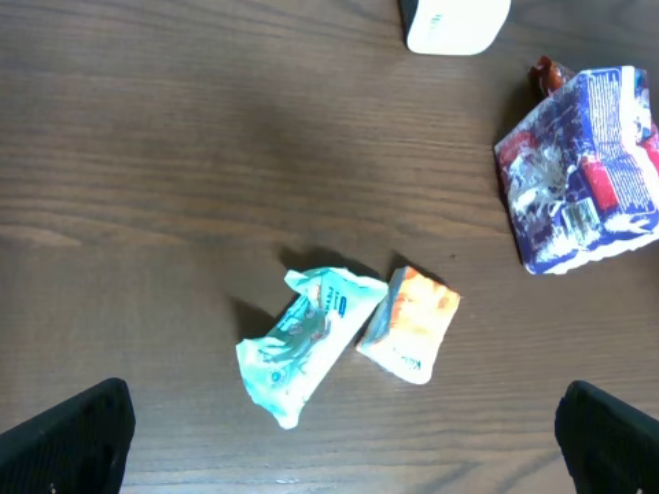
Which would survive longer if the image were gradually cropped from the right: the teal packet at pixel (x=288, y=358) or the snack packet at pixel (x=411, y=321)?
The teal packet
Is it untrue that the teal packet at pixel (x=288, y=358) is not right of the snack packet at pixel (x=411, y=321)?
No
